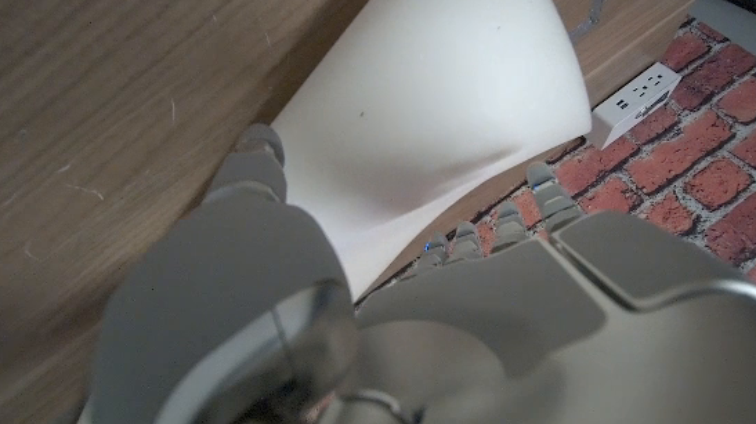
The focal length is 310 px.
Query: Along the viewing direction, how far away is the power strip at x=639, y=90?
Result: It's 50.2 centimetres away.
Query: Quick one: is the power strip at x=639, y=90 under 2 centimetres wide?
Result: No.
